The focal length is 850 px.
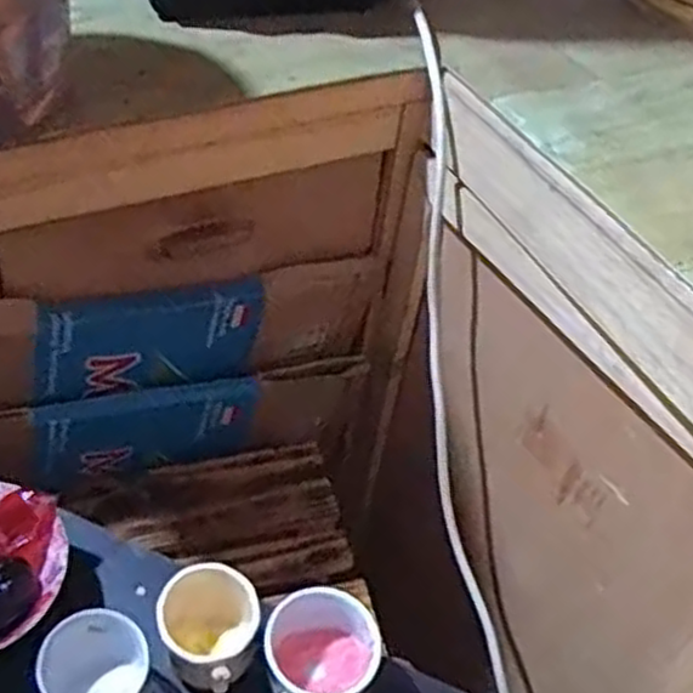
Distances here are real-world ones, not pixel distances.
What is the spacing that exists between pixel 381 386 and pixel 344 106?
1.299ft

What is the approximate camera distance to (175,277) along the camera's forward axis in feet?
2.829

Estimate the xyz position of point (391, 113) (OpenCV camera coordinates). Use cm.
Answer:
(4.5, -24.0, 86.6)

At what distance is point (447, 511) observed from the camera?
38.86 inches

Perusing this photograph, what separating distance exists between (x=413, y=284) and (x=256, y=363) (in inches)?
8.28

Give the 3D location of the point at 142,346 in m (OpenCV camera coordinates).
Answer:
(-0.215, 0.000, 0.876)

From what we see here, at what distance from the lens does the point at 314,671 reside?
703 millimetres

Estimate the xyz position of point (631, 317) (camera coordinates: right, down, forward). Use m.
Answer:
(0.219, -0.024, 0.683)

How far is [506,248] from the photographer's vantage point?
81.0 centimetres

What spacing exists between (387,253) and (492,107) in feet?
0.797

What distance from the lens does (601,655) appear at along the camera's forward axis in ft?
2.901

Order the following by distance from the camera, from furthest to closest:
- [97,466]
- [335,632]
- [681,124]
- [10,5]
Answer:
[97,466] > [681,124] > [335,632] > [10,5]

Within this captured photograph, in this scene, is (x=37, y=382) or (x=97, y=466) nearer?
(x=37, y=382)

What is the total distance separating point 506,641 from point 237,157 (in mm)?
624

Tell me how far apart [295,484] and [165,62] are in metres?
0.484

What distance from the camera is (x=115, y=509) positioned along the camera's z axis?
3.102ft

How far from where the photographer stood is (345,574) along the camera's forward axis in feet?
3.025

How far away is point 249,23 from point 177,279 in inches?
11.55

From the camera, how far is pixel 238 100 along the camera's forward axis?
0.768 m

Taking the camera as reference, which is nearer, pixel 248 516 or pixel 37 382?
pixel 37 382

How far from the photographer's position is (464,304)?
930 mm

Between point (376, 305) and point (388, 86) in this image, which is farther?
point (376, 305)

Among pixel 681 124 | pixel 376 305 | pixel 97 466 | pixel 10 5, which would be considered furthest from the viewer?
pixel 376 305
